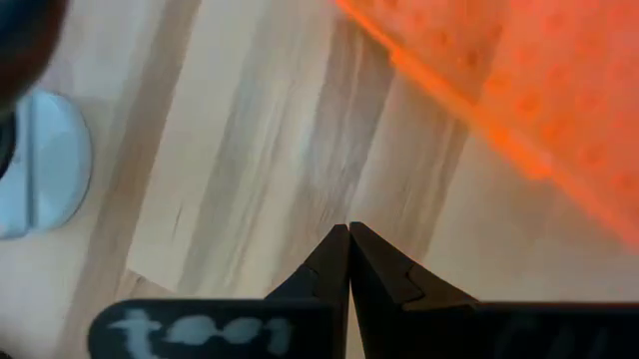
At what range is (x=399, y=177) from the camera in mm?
167

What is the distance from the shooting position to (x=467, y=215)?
15.7 centimetres

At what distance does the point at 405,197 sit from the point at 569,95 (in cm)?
8.7

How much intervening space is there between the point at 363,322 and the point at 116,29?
0.830 feet

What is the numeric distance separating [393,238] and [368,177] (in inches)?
1.36

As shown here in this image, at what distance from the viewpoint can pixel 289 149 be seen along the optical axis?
7.26 inches

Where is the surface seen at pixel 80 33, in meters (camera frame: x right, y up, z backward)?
(-0.176, 0.109, -0.233)

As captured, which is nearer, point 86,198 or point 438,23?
point 438,23

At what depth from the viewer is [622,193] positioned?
0.140 meters

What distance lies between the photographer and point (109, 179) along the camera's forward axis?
22.1 cm

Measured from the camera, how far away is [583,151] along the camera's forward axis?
144 millimetres

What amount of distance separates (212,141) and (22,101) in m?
0.154

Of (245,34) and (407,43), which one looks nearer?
(407,43)

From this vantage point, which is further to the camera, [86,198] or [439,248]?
[86,198]

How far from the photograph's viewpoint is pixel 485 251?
0.154m

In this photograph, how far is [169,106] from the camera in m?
0.209

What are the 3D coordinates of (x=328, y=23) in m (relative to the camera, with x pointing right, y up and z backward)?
(0.004, 0.089, -0.180)
